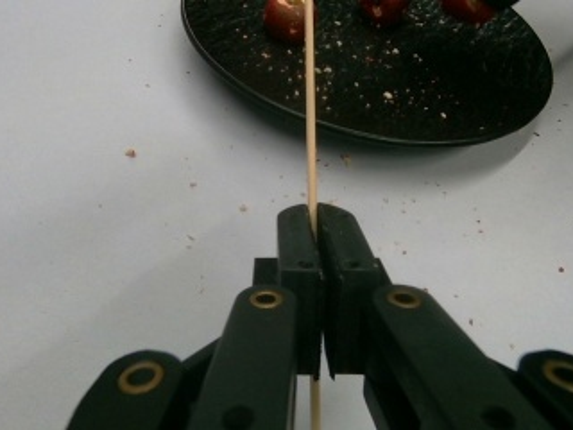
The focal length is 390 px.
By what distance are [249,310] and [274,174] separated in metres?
0.11

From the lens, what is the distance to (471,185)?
0.19 metres

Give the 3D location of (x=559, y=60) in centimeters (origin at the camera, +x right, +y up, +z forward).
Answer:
(18.7, 10.6, 27.1)

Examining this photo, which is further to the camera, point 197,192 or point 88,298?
point 197,192

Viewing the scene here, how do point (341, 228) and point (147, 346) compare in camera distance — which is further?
point (147, 346)

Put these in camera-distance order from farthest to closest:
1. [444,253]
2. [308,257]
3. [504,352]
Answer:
[444,253], [504,352], [308,257]

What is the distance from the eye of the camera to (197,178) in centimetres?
16.6

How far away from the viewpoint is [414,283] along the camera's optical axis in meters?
0.15

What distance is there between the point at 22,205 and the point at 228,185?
0.08m

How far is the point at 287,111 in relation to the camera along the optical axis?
0.16 meters

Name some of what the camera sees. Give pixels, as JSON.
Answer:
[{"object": "thin wooden skewer", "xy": [308, 115]}]

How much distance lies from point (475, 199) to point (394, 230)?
0.05 metres

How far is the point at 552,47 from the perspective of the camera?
11.02 inches

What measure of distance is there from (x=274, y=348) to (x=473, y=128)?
161mm

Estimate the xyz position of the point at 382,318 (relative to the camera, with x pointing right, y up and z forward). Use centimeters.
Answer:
(1.6, -1.7, 6.6)

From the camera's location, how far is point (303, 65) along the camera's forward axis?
20.7 centimetres

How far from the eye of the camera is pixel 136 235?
0.15 metres

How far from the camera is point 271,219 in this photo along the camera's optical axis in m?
0.16
